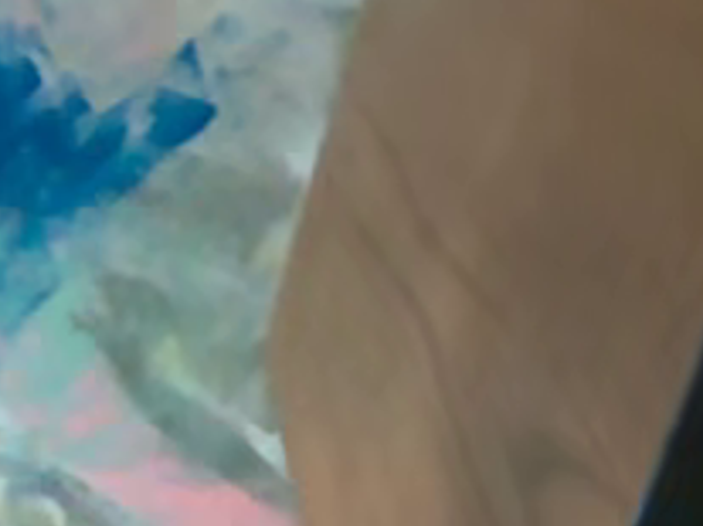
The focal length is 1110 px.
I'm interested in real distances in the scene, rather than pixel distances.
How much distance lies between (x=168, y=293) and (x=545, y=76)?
1.836 feet

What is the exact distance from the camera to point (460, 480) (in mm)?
541

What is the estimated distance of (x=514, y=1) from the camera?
579 mm

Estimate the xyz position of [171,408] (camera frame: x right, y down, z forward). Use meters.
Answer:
(-0.159, 0.132, 1.068)

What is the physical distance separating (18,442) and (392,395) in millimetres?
516

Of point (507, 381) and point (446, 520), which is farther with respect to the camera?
point (446, 520)

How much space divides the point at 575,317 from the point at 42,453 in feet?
2.385

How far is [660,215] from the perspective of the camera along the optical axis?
405 mm

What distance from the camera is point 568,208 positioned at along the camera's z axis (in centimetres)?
47.8

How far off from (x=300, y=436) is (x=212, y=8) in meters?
0.347

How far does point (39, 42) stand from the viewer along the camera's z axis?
35.20 inches

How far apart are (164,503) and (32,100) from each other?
0.418 m

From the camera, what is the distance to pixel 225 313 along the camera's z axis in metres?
1.030

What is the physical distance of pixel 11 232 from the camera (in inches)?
37.93

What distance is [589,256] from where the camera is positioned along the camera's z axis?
1.488 feet

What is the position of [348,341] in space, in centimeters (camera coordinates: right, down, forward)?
(0.1, 5.1, 76.3)

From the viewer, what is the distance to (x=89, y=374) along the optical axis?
1037mm

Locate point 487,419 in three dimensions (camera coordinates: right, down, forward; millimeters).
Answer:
(66, 73, 527)

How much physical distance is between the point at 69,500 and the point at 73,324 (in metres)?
0.188
